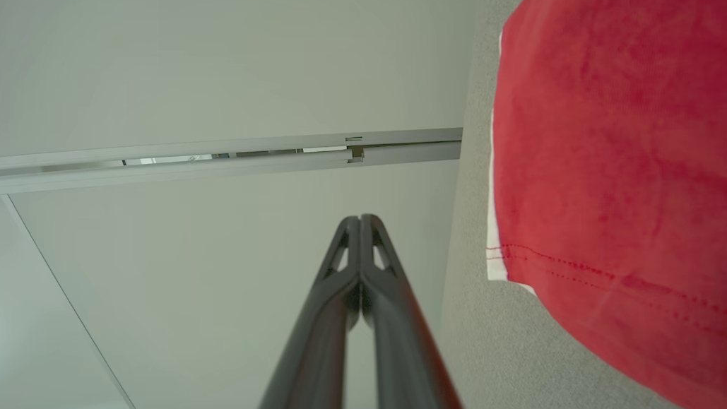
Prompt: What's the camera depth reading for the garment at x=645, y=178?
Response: about 4.0in

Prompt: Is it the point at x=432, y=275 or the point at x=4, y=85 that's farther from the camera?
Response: the point at x=432, y=275

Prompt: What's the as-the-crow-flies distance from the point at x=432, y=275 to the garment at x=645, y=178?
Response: about 33.0in

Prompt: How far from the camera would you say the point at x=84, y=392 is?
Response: about 37.1in

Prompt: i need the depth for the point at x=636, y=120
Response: about 3.8in

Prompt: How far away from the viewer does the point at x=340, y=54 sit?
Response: about 24.6in

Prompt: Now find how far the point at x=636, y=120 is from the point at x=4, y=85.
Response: about 33.7in

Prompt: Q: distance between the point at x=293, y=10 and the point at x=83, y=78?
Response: about 15.1in

